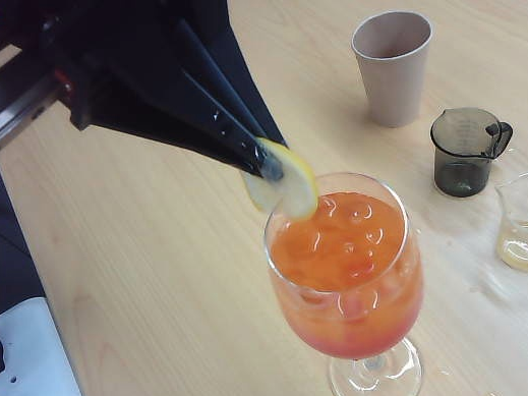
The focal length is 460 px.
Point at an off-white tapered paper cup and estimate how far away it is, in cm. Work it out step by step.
Location: (391, 41)
Opposite edges: (358, 62), (423, 73)
Size in pixels = sqrt((423 - 358)^2 + (73 - 62)^2) = 66 px
Actual size ≈ 6.5 cm
Distance = focal length * actual size / size in pixels = 460 * 6.5 / 66 = 45.3 cm
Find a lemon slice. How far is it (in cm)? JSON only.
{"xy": [296, 190], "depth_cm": 20.0}
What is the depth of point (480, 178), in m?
0.423
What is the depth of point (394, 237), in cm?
21.7
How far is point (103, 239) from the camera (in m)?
0.497
